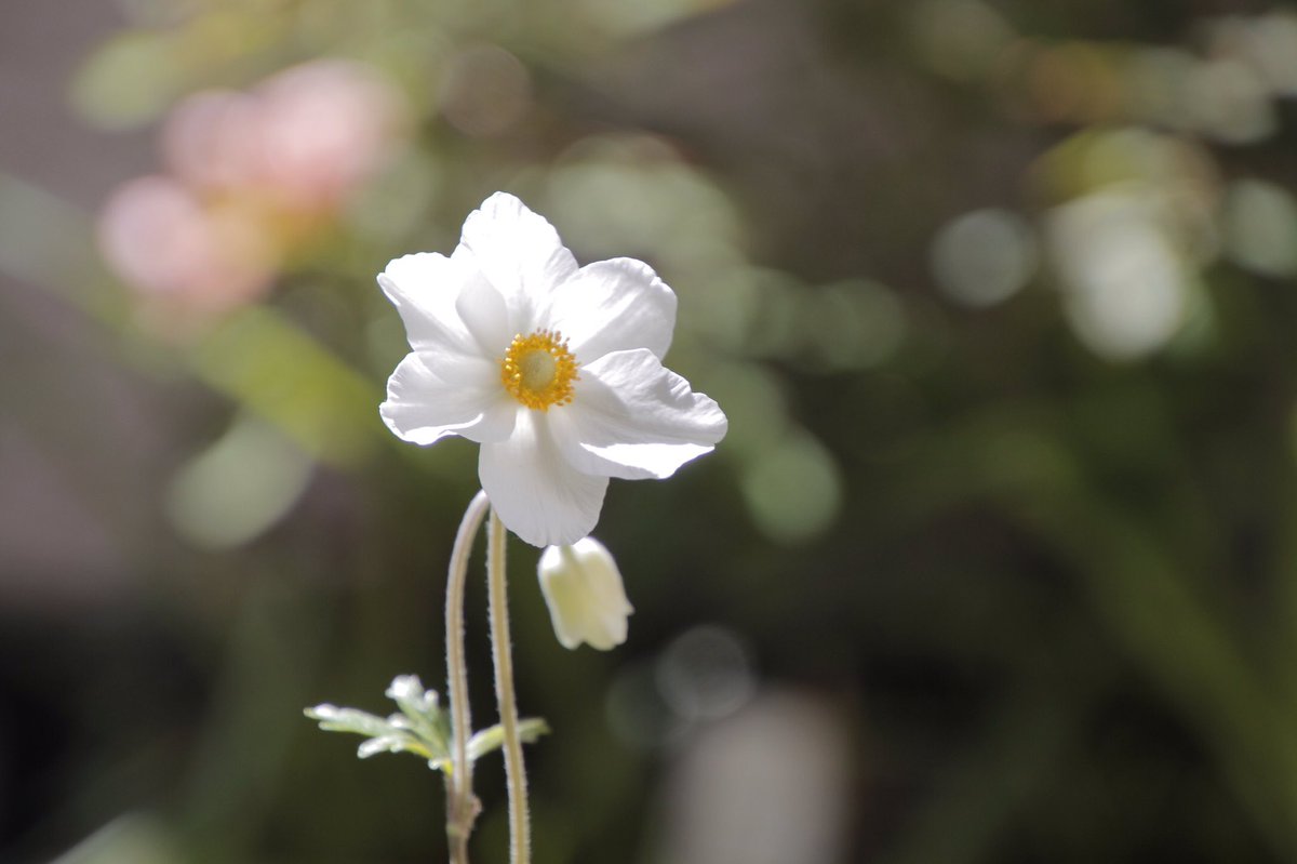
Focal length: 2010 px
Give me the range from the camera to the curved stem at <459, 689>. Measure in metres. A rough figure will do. 0.37 m
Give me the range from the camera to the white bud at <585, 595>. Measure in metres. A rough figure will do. 0.41 m
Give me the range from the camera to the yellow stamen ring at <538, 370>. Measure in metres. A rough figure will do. 0.38 m
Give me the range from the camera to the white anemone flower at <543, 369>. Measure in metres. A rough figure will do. 0.38 m
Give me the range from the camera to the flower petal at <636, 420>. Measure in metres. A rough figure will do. 0.38 m
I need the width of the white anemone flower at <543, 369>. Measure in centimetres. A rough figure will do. 6 cm
